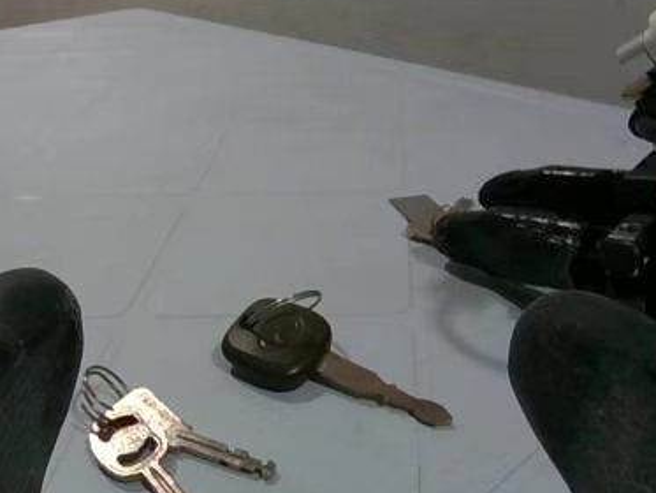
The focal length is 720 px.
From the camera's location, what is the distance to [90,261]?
1.014 feet

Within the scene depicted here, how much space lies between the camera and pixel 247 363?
0.778 feet

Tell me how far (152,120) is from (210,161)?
0.092 metres

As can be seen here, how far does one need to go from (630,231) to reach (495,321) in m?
0.059

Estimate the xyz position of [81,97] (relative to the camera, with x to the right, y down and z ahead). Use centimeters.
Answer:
(-19.3, -11.7, 54.1)

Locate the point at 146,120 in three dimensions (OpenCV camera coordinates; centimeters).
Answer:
(-12.6, -8.8, 48.5)

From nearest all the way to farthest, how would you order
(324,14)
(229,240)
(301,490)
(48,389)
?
(48,389)
(301,490)
(229,240)
(324,14)

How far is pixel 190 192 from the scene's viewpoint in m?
0.379

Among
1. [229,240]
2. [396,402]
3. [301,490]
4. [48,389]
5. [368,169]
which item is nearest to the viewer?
[48,389]

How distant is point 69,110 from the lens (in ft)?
1.677

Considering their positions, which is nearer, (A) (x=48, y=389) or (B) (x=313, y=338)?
(A) (x=48, y=389)

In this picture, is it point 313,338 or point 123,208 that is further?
point 123,208

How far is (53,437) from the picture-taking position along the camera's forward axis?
0.294 feet

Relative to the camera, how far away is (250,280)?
298 mm

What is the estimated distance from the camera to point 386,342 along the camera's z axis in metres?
0.265

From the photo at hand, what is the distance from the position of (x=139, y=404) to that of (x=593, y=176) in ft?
0.595

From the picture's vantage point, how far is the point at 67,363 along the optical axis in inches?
3.69

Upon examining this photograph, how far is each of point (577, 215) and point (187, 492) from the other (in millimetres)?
175

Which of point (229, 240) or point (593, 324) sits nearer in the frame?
point (593, 324)

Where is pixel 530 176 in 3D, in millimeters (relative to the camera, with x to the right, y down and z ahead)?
(81, -28, 299)

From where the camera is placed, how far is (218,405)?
0.749 ft

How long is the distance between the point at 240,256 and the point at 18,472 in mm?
242

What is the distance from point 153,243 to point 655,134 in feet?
0.684
